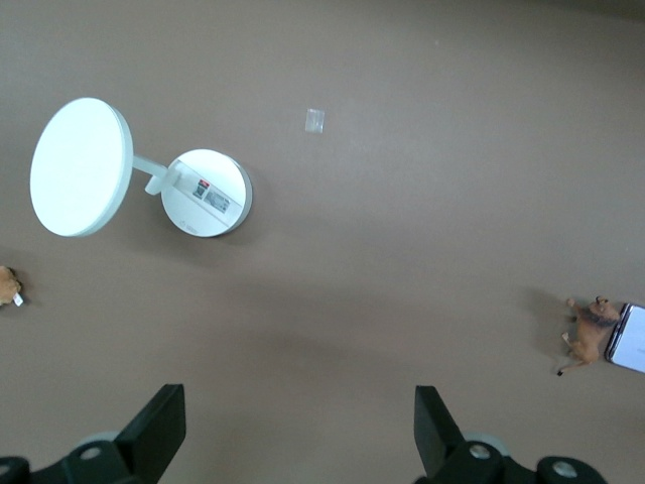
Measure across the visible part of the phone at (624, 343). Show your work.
Physical span ≈ 8.5 cm
Opposite edges: (624, 305), (624, 366)
Span in pixels = 366 - 305 = 61 px
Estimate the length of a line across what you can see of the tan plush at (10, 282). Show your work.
Physical span ≈ 4.8 cm
Opposite edges: (10, 269), (10, 301)
Span in pixels = 301 - 269 = 32 px
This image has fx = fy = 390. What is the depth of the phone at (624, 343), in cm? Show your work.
Depth = focal length · physical span / span in pixels = 390 · 8.5 / 61 = 54.3 cm
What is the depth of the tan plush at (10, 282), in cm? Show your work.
Depth = focal length · physical span / span in pixels = 390 · 4.8 / 32 = 58.5 cm
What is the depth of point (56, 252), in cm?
58.5
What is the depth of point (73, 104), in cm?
33.2
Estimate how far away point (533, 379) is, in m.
0.559
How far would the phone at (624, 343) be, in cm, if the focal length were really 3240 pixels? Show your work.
Depth = focal length · physical span / span in pixels = 3240 · 8.5 / 61 = 451.5 cm
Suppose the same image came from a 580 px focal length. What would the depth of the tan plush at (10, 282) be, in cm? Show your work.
Depth = focal length · physical span / span in pixels = 580 · 4.8 / 32 = 87.0 cm
